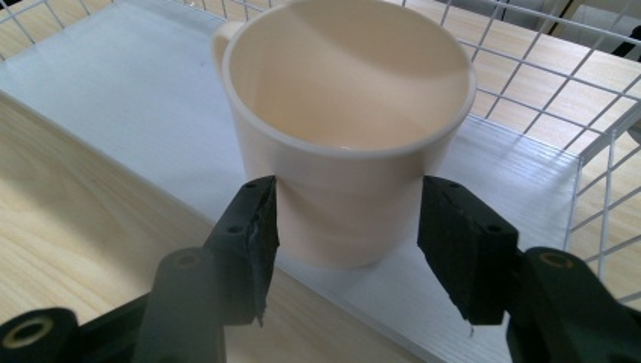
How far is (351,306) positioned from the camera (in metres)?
0.15

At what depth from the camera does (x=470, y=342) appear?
0.14m

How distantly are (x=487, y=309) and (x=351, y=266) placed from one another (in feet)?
0.28

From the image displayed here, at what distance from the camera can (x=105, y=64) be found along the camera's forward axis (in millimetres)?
248

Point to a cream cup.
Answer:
[348,129]

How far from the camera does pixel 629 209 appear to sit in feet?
0.66

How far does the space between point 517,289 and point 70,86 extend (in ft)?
0.95

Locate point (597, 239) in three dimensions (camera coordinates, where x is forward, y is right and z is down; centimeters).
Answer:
(18.9, 16.1, 3.4)

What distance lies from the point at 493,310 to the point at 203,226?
15.6 centimetres

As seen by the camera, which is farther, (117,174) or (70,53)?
(70,53)

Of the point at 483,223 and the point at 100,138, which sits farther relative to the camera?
the point at 100,138

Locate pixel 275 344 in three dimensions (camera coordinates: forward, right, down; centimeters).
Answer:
(15.6, -2.1, 7.8)

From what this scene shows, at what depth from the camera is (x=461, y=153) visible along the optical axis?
0.20 meters

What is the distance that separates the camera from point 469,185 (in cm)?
19.0

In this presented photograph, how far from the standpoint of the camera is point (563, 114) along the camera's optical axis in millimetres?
241

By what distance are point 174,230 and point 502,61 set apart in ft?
0.93

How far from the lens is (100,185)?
0.668 feet

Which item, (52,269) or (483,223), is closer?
(483,223)
